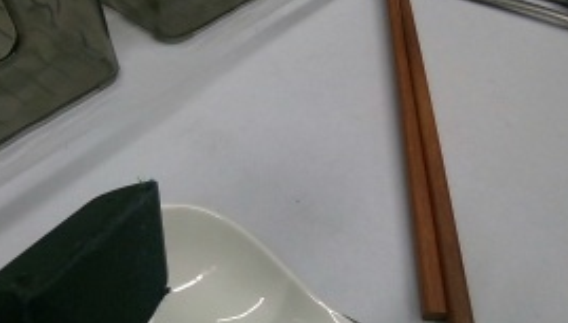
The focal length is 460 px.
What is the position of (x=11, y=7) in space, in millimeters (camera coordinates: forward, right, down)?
(156, -86, -49)

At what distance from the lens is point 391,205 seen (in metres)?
0.169

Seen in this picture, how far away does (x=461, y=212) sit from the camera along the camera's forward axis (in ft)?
0.551

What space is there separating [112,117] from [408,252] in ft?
0.416

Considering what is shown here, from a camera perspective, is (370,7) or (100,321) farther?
(370,7)

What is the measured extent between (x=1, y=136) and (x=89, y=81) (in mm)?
38

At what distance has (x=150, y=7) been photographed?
212 millimetres

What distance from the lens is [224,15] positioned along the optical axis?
0.239 meters

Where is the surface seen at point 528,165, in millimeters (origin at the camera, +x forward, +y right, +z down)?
(184, 104, 2)

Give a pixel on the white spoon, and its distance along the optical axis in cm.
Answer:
(243, 309), 13.1 cm

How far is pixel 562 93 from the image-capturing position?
8.47 inches

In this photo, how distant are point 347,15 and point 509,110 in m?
0.099

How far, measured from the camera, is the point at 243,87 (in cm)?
20.7

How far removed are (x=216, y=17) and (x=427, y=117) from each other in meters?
0.119

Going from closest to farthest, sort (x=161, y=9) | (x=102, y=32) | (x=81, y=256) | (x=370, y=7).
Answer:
(x=81, y=256)
(x=102, y=32)
(x=161, y=9)
(x=370, y=7)

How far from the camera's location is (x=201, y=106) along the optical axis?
0.198 metres

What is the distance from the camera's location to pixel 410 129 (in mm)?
183

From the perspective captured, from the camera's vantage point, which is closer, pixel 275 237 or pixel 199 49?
pixel 275 237
